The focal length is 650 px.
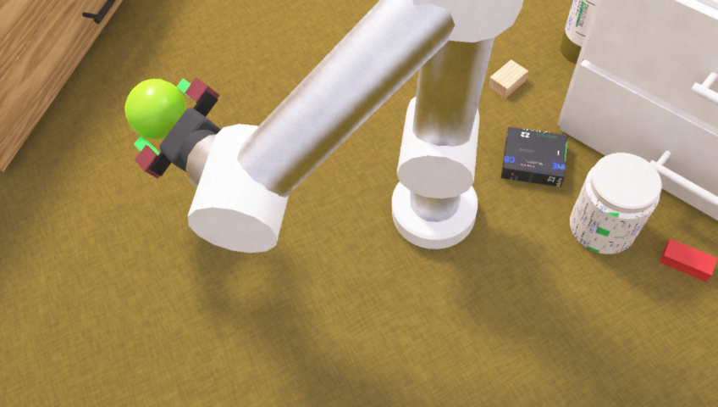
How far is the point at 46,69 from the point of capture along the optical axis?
3.396 ft

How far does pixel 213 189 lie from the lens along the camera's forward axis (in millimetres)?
615

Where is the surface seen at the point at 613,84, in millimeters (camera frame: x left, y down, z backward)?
(-331, -155, -848)

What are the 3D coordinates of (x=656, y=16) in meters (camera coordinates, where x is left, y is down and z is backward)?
(-0.336, -0.211, -0.736)

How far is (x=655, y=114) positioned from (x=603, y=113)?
77 millimetres

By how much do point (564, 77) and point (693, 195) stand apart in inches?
10.94

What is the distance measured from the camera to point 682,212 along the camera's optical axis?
0.905 meters

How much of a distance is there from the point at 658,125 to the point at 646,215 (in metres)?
0.130

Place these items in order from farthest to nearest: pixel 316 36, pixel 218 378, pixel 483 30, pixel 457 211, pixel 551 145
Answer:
pixel 316 36 > pixel 551 145 > pixel 457 211 > pixel 218 378 > pixel 483 30

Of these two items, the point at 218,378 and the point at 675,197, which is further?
the point at 675,197

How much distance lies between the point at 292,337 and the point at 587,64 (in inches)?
20.75

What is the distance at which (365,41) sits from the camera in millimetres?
568

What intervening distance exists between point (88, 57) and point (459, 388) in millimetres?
829

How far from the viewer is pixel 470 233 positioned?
90.7 cm

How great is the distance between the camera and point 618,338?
2.682 ft

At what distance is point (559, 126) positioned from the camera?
3.260 ft

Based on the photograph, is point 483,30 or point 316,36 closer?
point 483,30

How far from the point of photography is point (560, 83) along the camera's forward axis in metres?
1.038

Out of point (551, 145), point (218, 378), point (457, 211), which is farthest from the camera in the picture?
point (551, 145)

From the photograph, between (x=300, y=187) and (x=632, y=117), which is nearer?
(x=632, y=117)

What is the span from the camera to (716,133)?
79.2 centimetres

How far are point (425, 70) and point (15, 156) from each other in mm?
712

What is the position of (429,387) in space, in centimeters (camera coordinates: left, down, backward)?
(-8.7, 22.5, -79.9)
